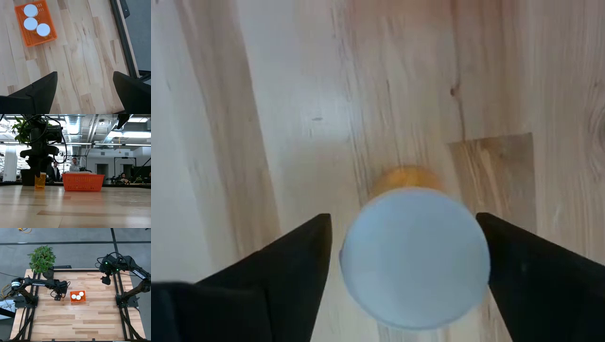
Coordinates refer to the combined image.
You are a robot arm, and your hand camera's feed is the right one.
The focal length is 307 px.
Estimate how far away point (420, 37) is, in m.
0.140
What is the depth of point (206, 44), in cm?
14.6
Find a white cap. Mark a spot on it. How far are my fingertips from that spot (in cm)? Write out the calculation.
Where the fingertips would meet: pixel (406, 227), depth ~ 11.0 cm
White cap: pixel (415, 257), depth ~ 8.7 cm
Forward = object depth - fingertip depth = 8.7 - 11.0 = -2.3 cm
Right of the fingertips ~ 0.0 cm
Down from the fingertips ~ 0.5 cm
Straight-line distance = sqrt(forward**2 + right**2 + down**2) = sqrt((-2.3)**2 + 0.0**2 + 0.5**2) = 2.4 cm
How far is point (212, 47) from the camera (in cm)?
14.6
